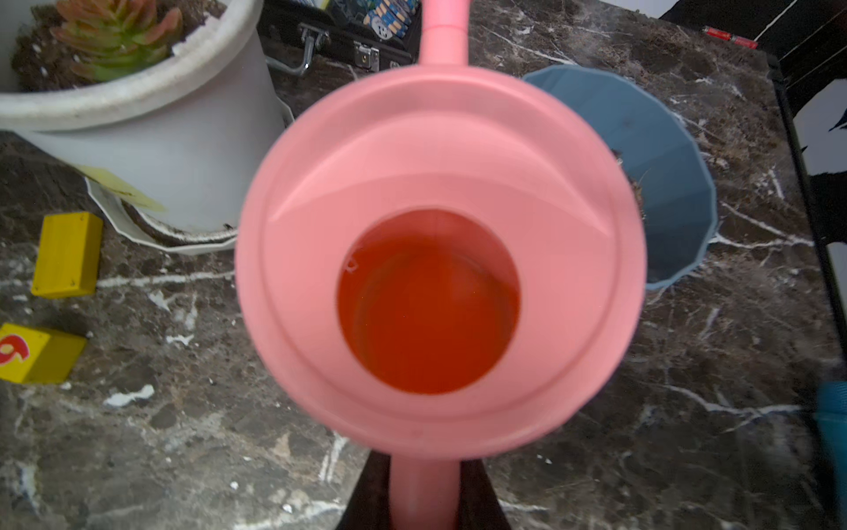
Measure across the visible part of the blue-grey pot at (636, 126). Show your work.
Real size ≈ 12.9 cm
Edges: (584, 68), (699, 263)
Size in the image = sqrt((699 - 584)^2 + (263 - 68)^2) = 226 px
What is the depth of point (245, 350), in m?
0.232
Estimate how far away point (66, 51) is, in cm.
17.4
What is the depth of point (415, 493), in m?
0.057
